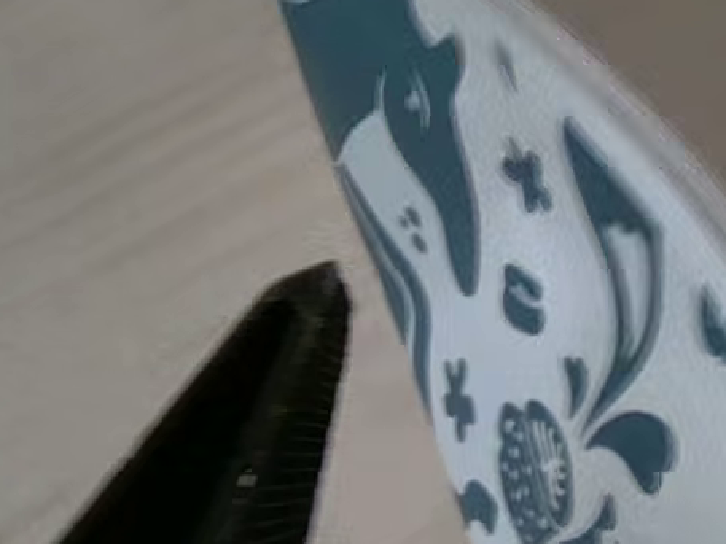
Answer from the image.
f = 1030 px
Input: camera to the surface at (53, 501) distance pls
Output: approximately 230 millimeters
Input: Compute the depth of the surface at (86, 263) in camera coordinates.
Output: approximately 258 millimeters
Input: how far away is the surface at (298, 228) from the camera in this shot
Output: approximately 242 millimeters
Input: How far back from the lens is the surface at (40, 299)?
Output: approximately 258 millimeters
